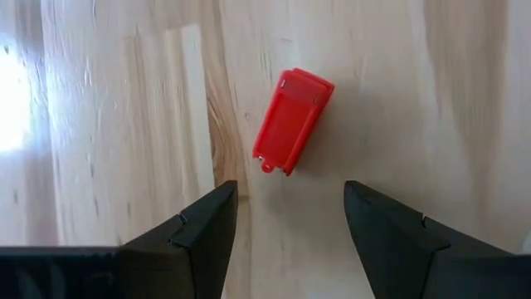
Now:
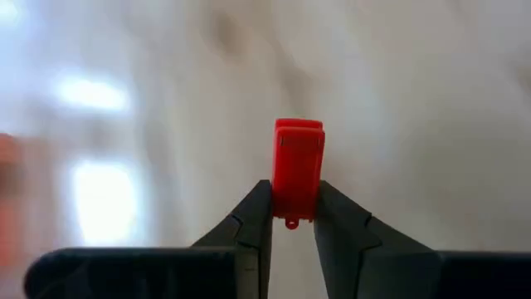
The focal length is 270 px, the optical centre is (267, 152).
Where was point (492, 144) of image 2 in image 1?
[404, 22]
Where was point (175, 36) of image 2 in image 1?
out of view
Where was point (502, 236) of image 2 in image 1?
[383, 110]
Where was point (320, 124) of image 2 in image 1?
moved
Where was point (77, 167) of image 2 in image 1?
out of view
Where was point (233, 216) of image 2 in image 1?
on the gripper
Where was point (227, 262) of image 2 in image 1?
on the gripper
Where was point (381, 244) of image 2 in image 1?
on the gripper
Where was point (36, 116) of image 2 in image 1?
out of view
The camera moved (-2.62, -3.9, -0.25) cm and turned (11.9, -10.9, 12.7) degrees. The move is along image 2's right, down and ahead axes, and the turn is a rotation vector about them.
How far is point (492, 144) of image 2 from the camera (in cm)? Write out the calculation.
Match in image 1: (404, 22)
Lens distortion: small
With the camera's turn undone = (404, 22) rotated by (-11.9, 10.9, -12.7) degrees = (431, 43)
Disparity in y = 43 - 144 = -101 px
Pixels from centre = 43 - 152 = -109 px
Depth = (focal length × move down - pixels from centre × move ahead) / disparity = (270 × (-3.9) - (-109) × (-0.25)) / (-101) = (-1053 - 27.25) / (-101) = -1080.25 / (-101) = 10.7 cm
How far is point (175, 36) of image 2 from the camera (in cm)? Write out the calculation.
Match in image 1: out of view, so can't triangulate
Depth by eye ≈ 17.9 cm
